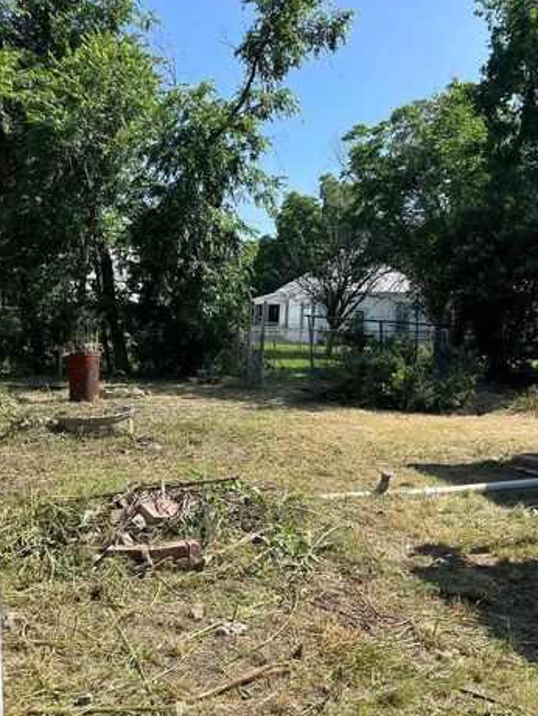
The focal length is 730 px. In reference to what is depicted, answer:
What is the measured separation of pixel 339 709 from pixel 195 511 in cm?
209

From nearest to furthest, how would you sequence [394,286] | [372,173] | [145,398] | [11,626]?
[11,626] < [145,398] < [372,173] < [394,286]

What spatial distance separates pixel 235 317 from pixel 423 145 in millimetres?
9180

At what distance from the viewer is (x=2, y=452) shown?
774 centimetres

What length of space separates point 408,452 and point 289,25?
477 inches

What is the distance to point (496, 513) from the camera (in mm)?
5908

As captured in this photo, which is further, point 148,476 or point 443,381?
point 443,381

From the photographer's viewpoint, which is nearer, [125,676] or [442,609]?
[125,676]

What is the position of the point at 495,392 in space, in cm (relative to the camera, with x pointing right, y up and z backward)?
(488, -74, -1560)

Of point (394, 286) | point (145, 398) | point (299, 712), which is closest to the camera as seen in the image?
point (299, 712)

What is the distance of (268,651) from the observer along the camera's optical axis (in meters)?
3.39

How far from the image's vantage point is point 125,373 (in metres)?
17.8

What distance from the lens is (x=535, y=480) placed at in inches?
268

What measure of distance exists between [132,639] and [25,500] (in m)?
2.18

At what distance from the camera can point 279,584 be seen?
4.14 m

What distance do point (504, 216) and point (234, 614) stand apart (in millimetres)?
14166

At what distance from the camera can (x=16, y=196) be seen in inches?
641

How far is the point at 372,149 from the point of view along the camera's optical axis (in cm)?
2407

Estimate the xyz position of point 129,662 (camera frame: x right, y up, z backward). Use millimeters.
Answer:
(-633, -1384, -3226)

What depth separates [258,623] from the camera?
3.68m

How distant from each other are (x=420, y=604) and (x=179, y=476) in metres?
2.99

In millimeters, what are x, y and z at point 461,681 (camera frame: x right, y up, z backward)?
(840, -1413, -3083)
